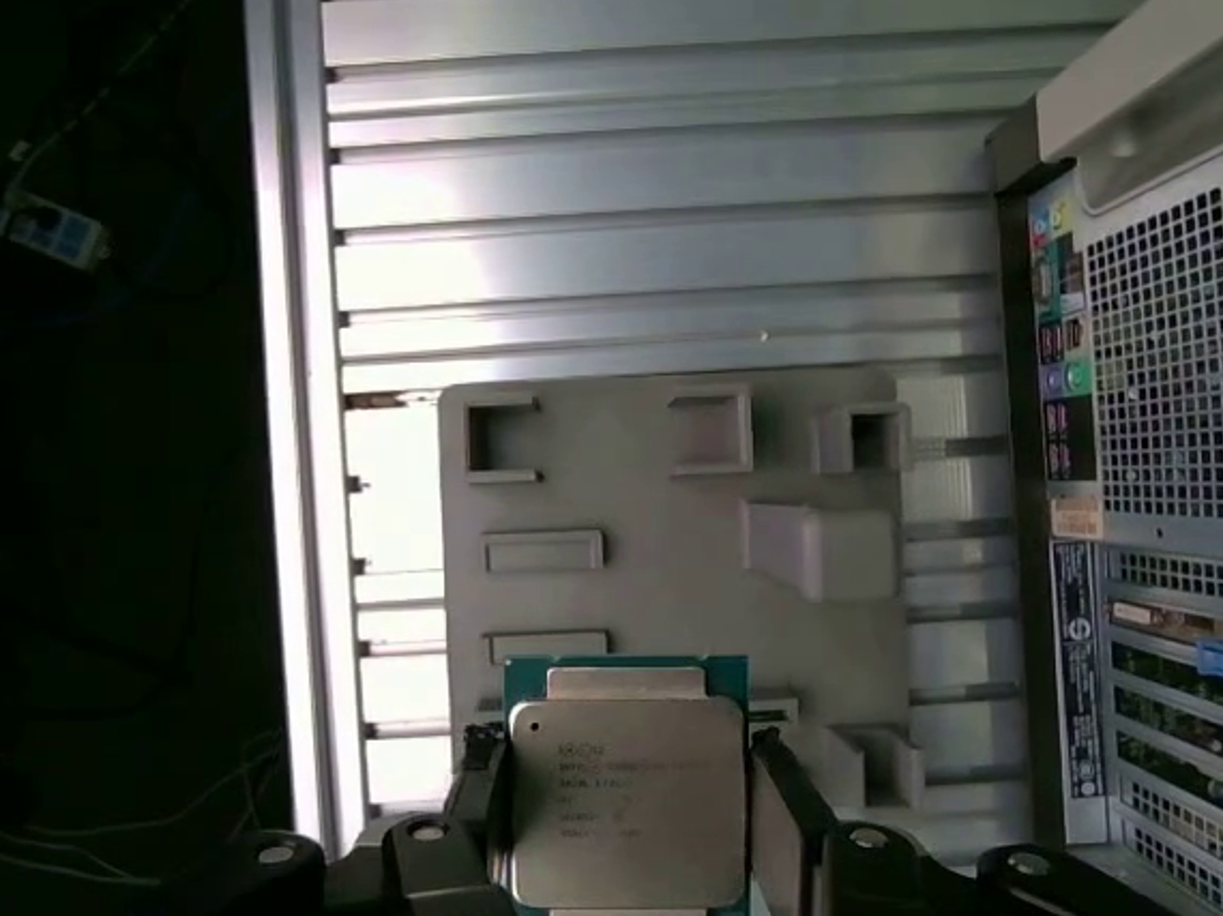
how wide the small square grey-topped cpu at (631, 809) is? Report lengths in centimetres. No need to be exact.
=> I'd say 4 centimetres.
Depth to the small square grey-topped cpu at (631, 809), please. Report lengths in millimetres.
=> Estimated at 149 millimetres.
